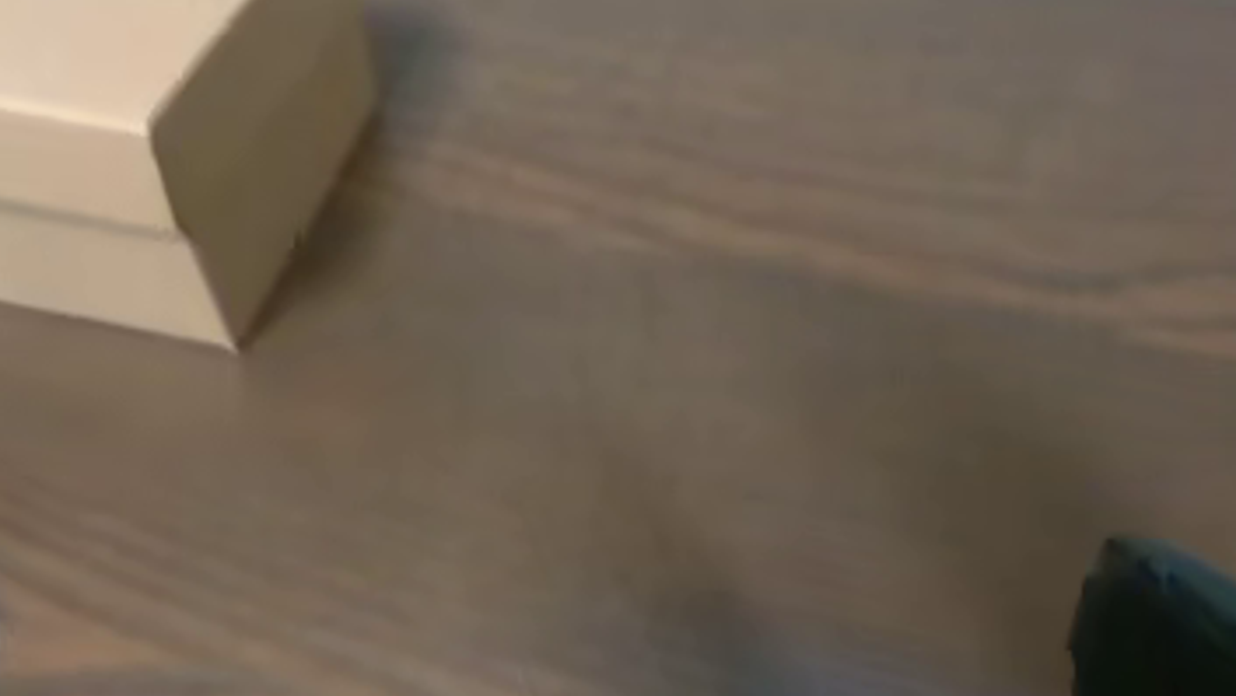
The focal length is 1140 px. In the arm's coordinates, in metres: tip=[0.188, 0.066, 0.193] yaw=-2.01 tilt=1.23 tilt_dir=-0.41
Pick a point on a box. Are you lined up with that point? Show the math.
Box: at (29, 61)
Where the gripper would land if lowered straight down: below the picture
Error right in the picture ≈ -0.152 m
Error up in the picture ≈ 0.222 m
Picture right, in the arm's axes = (cos(yaw), sin(yaw)) = (cos(-2.01), sin(-2.01)) = (-0.425, -0.905)
Picture up, in the arm's axes = (-sin(yaw), cos(yaw)) = (0.905, -0.425)
Move = error right · picture right + error up · picture up = -0.152 · (-0.425, -0.905) + 0.222 · (0.905, -0.425) = (0.266, 0.043) m
Target = tip + move = (0.188, 0.066) + (0.266, 0.043) = (0.454, 0.109) m
Distance to move = √(0.266² + 0.043²) = 0.269 m
Lined up (within 0.02 m)? 0.269 ≥ 0.02, so no
